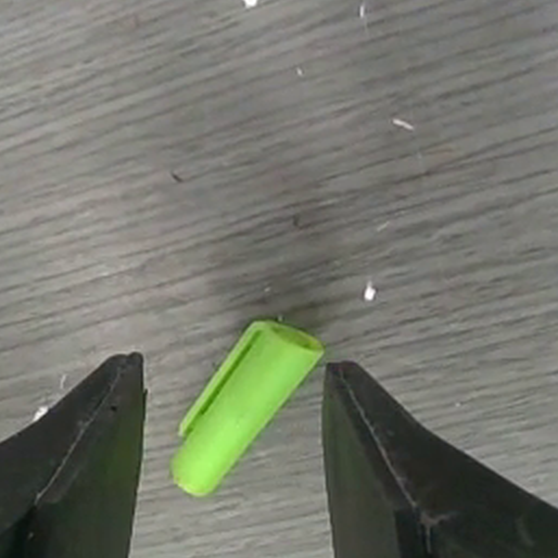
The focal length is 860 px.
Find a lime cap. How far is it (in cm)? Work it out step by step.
Pixel: (244, 402)
Endpoints: (174, 481), (296, 328)
Size in the image = sqrt((296 - 174)^2 + (481 - 328)^2) = 196 px
Real size: about 4.1 cm
Distance = focal length * real size / size in the image = 860 * 4.1 / 196 = 18.0 cm
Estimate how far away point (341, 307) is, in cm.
17.0
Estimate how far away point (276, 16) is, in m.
0.16
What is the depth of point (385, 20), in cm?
15.4
